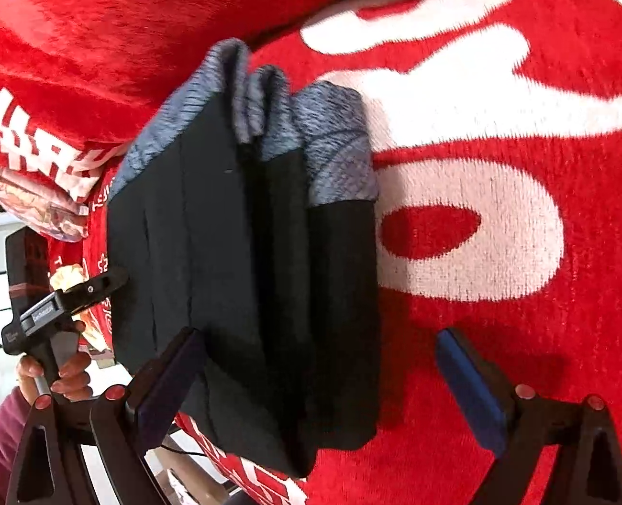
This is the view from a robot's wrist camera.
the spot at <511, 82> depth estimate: 88 mm
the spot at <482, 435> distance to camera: 65 mm
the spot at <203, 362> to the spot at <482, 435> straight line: 108 mm
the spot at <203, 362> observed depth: 112 mm
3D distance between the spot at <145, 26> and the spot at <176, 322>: 185 mm
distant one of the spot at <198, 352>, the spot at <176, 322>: The spot at <176, 322>
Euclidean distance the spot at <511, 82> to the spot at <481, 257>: 79 mm
